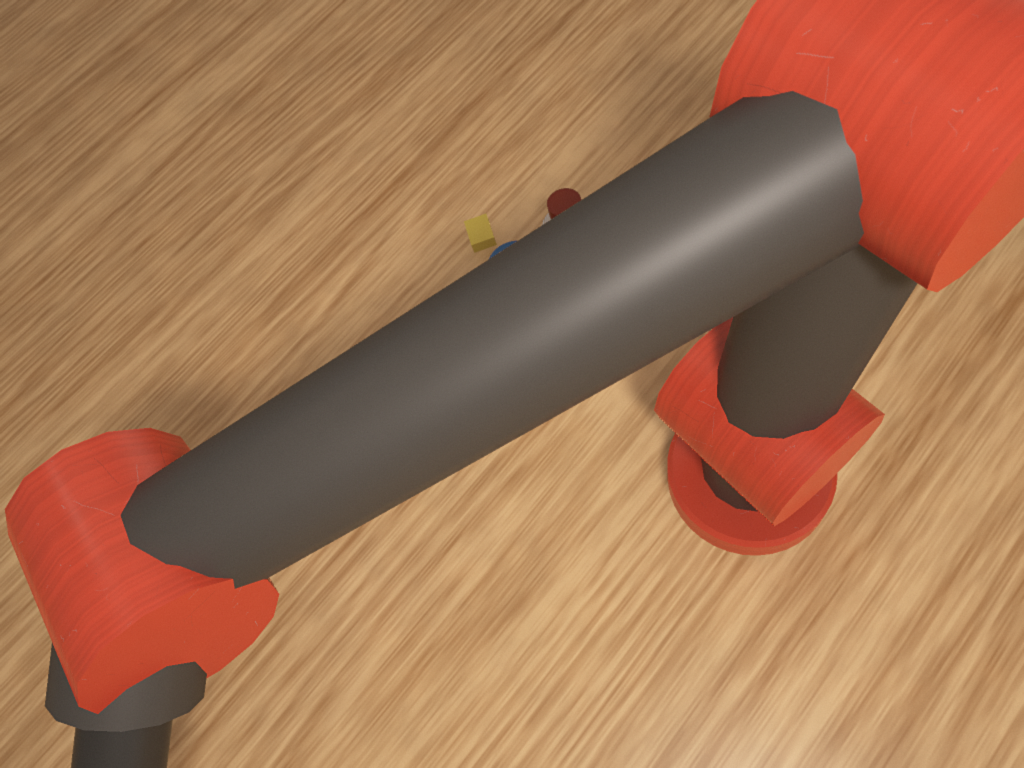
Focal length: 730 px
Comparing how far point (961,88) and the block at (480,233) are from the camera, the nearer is point (961,88).
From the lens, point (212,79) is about 38.5 inches away.
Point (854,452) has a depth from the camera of 19.3 inches.
